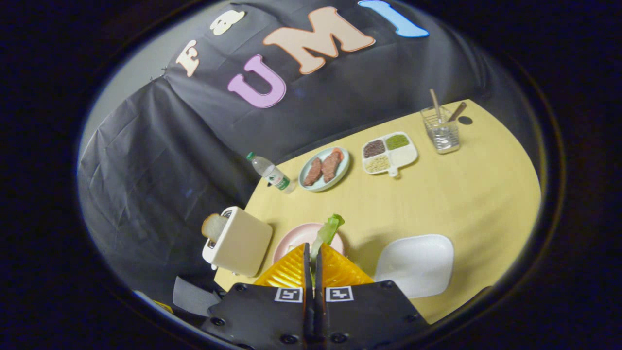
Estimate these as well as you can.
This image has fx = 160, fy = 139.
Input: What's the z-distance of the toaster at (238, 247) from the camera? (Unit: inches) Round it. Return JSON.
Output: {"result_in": 15}
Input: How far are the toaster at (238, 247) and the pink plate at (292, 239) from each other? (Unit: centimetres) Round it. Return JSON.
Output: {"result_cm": 16}
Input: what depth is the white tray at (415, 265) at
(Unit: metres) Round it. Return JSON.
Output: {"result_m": 0.21}
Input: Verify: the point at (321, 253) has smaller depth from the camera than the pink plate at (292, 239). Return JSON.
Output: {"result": true}
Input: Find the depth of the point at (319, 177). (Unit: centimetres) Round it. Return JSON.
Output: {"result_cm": 57}
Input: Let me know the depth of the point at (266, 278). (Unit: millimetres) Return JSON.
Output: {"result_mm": 80}
